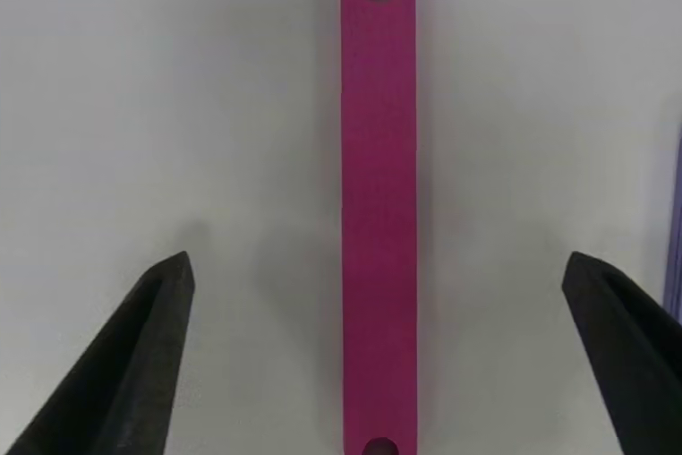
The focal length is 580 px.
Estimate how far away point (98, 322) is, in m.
0.150
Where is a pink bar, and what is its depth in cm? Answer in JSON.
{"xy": [378, 21], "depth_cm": 13.7}
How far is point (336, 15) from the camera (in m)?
0.149
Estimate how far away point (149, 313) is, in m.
0.105
